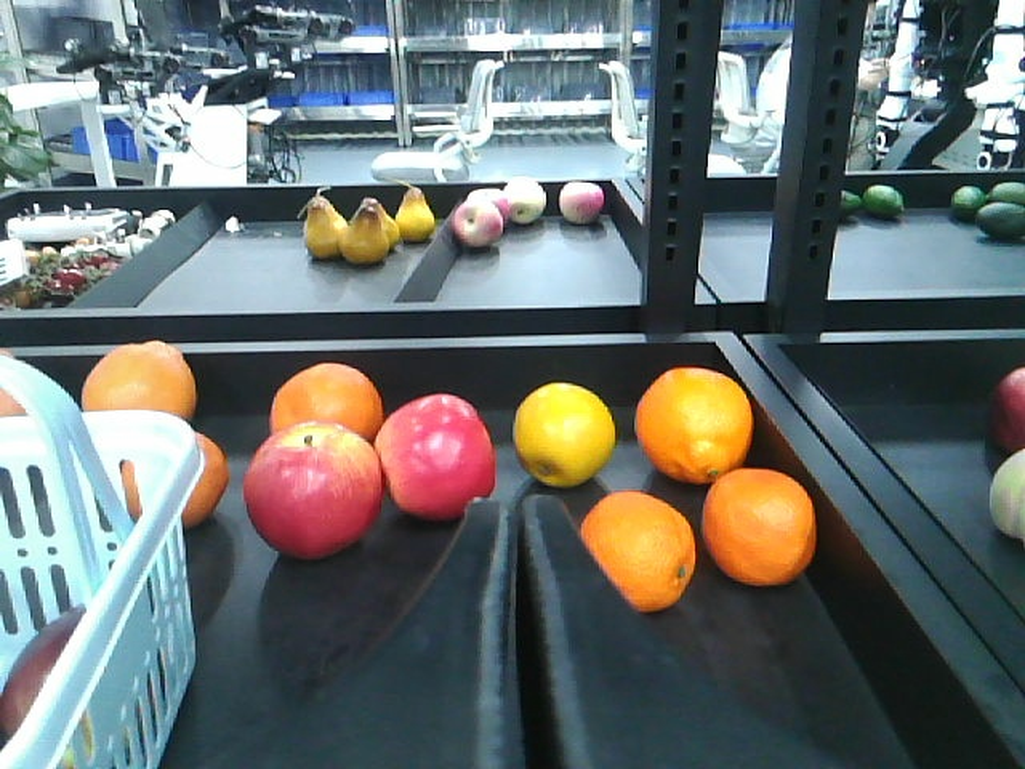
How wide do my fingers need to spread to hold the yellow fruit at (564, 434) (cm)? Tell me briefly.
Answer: Probably around 8.3 cm.
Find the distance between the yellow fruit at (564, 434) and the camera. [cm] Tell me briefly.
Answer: 61.9 cm from the camera.
